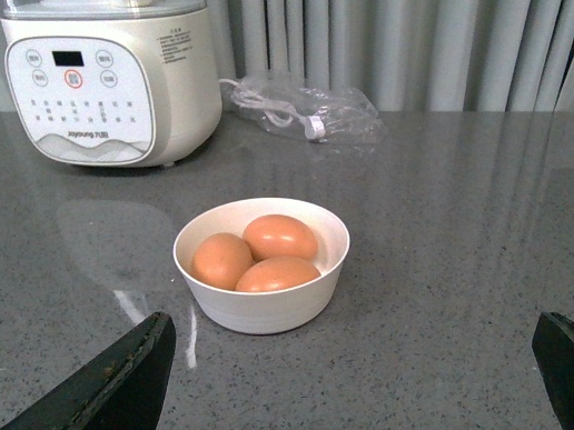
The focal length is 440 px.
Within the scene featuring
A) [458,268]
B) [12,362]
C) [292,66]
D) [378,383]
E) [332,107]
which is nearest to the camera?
[378,383]

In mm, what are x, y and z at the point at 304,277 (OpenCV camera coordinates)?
(11, 38, 271)

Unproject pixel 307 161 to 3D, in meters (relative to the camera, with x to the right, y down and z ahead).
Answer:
(0.025, -0.064, 0.535)

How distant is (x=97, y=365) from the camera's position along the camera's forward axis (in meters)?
0.081

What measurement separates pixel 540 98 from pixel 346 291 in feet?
1.921

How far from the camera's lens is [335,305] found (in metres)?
0.308

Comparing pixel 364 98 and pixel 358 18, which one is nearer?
pixel 364 98

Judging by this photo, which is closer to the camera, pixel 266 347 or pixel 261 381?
pixel 261 381

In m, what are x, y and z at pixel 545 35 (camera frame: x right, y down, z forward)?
(0.387, -0.270, 0.644)

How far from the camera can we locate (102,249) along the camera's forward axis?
38.2 cm

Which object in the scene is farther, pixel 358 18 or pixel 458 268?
pixel 358 18

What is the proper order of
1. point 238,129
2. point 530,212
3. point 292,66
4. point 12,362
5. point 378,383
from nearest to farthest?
point 378,383 < point 12,362 < point 530,212 < point 238,129 < point 292,66

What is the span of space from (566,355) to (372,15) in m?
0.680

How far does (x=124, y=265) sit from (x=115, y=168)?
0.679 ft

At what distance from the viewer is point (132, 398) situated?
0.274 feet

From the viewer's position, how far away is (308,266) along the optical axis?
0.283 meters

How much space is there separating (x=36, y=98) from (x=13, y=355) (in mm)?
287

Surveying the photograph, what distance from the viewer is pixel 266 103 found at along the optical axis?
0.662m

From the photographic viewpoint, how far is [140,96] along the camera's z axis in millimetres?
447

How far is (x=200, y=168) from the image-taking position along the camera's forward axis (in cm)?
52.4

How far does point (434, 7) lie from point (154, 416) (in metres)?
0.720

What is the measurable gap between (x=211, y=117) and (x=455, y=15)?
39.9 centimetres

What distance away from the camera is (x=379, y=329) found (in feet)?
0.931
